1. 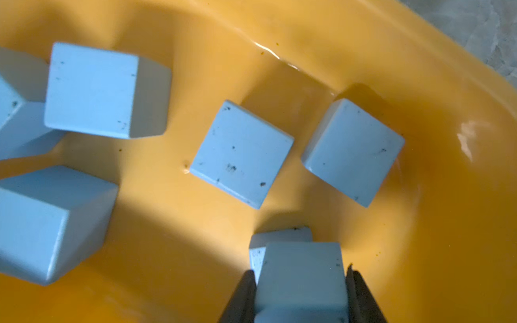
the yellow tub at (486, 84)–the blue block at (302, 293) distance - 3.0 inches
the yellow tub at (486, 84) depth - 2.4 inches
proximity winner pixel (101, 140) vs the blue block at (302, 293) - the blue block at (302, 293)
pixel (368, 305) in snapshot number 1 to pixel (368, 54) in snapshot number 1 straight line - 2.9 inches
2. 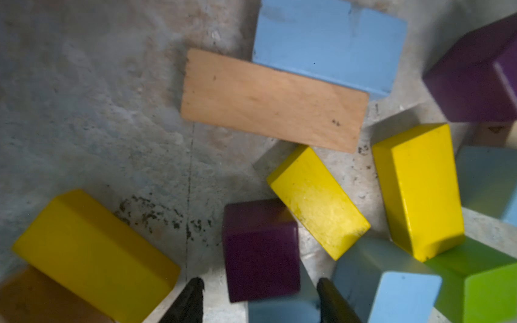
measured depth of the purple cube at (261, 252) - 3.0 inches
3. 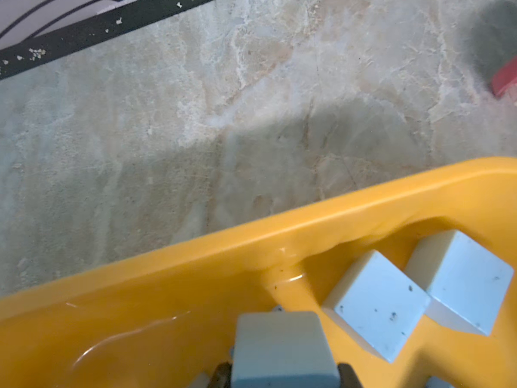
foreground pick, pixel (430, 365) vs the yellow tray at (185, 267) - the yellow tray at (185, 267)
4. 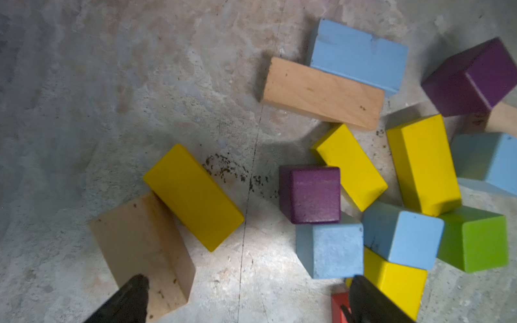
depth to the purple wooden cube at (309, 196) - 4.8 inches
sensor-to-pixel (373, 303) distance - 3.2 inches
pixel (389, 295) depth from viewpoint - 5.2 inches
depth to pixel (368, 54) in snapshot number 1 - 3.4 inches
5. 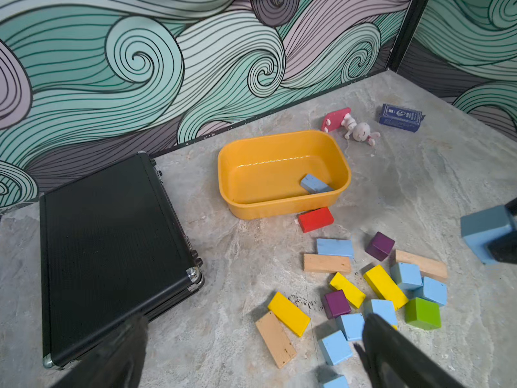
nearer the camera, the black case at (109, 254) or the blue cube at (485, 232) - the blue cube
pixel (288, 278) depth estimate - 14.4 inches
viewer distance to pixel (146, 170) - 16.8 inches
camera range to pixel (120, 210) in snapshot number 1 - 5.5 inches
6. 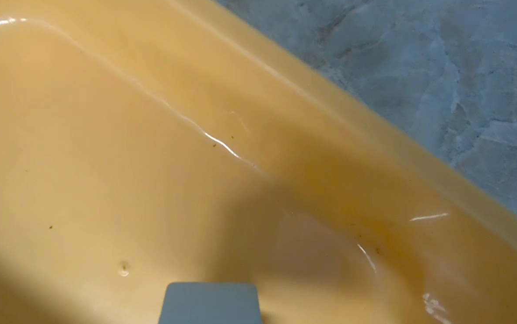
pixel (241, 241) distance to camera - 4.9 inches
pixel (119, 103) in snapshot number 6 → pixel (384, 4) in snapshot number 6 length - 4.7 inches
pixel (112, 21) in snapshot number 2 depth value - 3.4 inches
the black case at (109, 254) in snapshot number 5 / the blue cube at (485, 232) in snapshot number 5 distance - 17.4 inches
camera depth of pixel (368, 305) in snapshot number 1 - 3.0 inches
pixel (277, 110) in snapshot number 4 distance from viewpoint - 5.8 inches
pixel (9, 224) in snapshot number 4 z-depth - 5.1 inches
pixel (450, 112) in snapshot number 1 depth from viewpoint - 3.2 inches
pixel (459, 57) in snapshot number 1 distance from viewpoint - 2.4 inches
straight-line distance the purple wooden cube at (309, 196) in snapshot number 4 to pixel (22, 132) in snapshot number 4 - 7.0 inches
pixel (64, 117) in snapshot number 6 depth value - 4.6 inches
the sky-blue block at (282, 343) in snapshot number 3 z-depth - 3.6 inches
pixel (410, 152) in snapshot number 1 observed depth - 4.6 inches
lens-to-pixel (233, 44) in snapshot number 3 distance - 7.4 inches
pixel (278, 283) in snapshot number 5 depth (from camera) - 14.2 inches
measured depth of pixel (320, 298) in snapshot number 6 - 5.0 inches
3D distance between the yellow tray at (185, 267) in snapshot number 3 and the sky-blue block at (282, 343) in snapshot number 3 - 1.5 inches
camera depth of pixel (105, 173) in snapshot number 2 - 3.7 inches
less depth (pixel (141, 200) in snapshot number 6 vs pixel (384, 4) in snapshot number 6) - pixel (141, 200) in snapshot number 6
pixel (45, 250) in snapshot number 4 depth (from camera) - 5.2 inches
